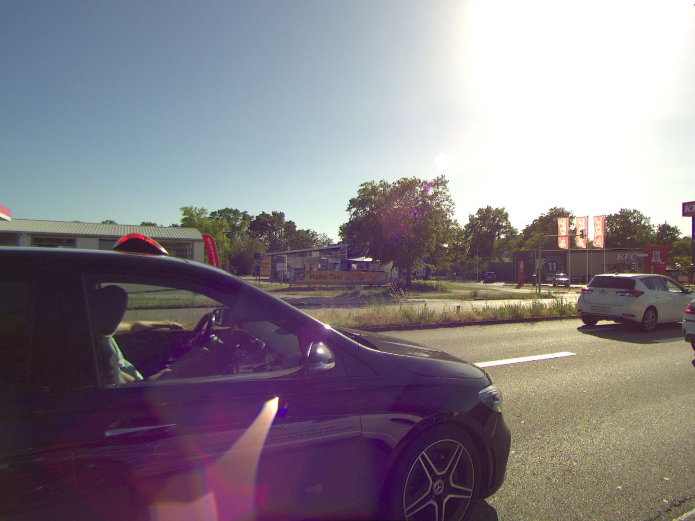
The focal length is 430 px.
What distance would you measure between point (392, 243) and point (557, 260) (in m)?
53.5

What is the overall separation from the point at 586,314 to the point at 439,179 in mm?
21508

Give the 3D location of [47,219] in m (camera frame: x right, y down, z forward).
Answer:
(-36.37, -4.76, 54.77)

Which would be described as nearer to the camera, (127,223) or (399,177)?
(399,177)

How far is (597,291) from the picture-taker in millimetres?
10942

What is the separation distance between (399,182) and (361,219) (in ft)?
12.6

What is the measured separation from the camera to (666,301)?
10.9 m

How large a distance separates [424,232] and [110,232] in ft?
125

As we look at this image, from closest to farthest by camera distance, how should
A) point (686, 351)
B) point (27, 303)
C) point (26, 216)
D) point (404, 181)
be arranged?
point (27, 303)
point (686, 351)
point (404, 181)
point (26, 216)

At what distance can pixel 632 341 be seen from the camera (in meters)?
8.44

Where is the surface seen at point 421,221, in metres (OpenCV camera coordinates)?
(5.65, -2.84, 31.86)

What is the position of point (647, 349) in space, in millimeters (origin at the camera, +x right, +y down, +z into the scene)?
(5627, 1594, 7650)

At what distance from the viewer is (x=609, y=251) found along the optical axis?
229 ft

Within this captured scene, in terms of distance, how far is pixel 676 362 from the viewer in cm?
663

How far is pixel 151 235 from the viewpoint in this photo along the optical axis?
52.6 m

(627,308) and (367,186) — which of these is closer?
(627,308)

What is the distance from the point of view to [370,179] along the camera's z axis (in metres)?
30.1

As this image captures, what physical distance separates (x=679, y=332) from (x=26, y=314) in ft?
29.1

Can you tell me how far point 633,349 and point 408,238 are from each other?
22.4 meters

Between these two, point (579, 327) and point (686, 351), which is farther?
point (579, 327)

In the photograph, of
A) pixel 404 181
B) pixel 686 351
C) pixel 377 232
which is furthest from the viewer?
pixel 404 181

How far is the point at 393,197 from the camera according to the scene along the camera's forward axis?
31.5m

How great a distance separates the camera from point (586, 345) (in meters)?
7.87
